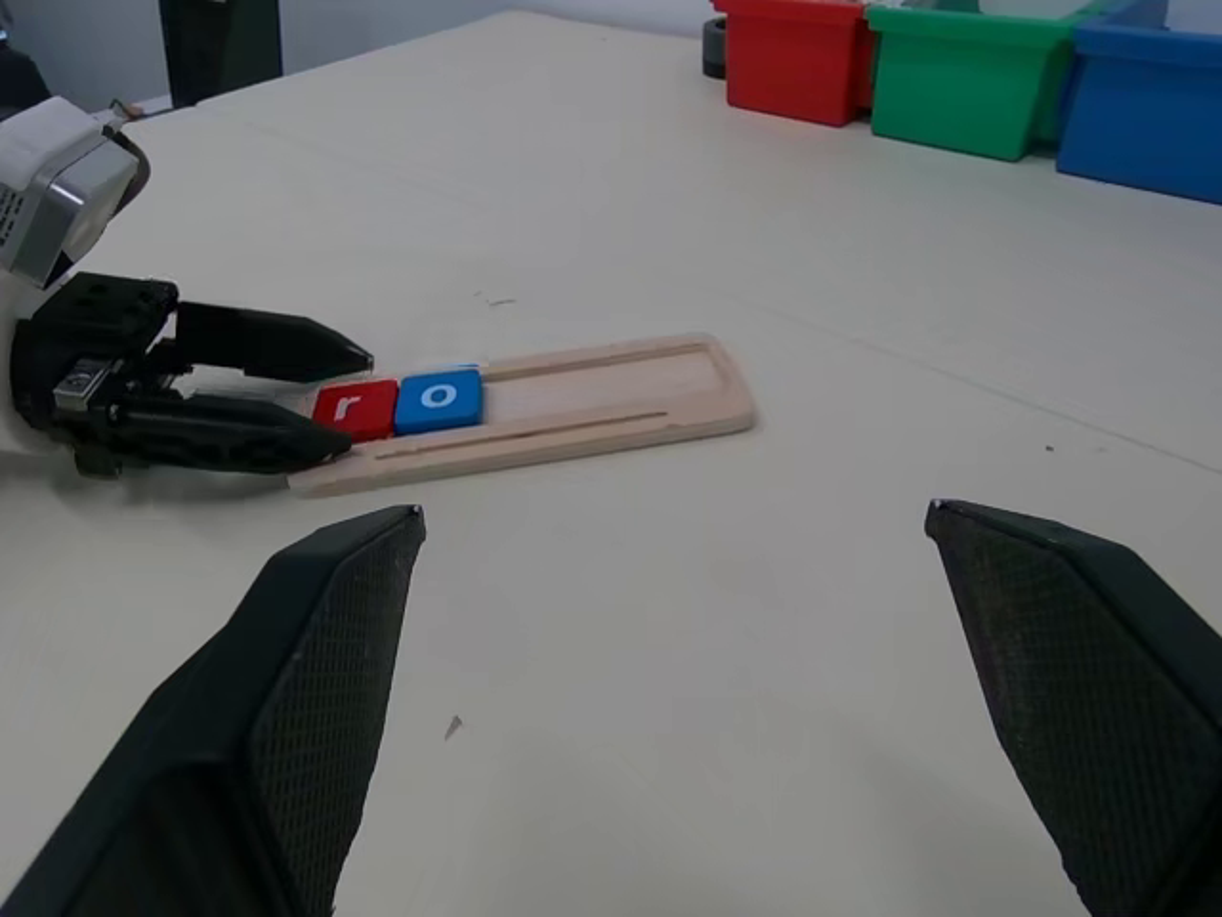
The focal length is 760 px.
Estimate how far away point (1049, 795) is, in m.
0.076
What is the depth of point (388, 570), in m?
0.090
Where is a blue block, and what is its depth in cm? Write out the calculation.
Position in the image: (440, 400)
Opposite edges: (397, 407), (482, 395)
Apparent size = sqrt((482 - 397)^2 + (407 - 395)^2) = 86 px
True size ≈ 3.3 cm
Depth = focal length * true size / apparent size = 760 * 3.3 / 86 = 29.2 cm
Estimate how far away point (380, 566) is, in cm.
8.7
